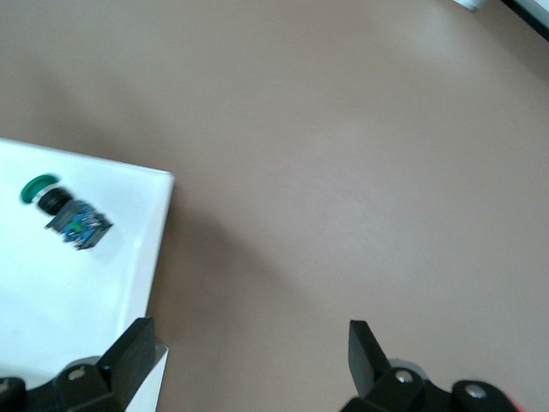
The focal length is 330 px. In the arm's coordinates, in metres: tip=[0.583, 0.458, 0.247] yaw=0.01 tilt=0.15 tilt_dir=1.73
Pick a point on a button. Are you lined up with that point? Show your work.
Button: at (64, 215)
Going straight down, the gripper lands at: (270, 262)
Error right in the picture: about -0.192 m
Error up in the picture: about 0.060 m
Picture right, in the arm's axes = (cos(yaw), sin(yaw)) = (cos(0.01), sin(0.01)) = (1.000, 0.010)
Picture up, in the arm's axes = (-sin(yaw), cos(yaw)) = (-0.010, 1.000)
Move = error right * picture right + error up * picture up = -0.192 * (1.000, 0.010) + 0.060 * (-0.010, 1.000) = (-0.193, 0.058) m
New position = tip + move = (0.583, 0.458) + (-0.193, 0.058) = (0.390, 0.516) m
Distance to move = sqrt((-0.193)^2 + 0.058^2) = 0.202 m
Lined up (within 0.02 m)? 0.202 >= 0.02, so no
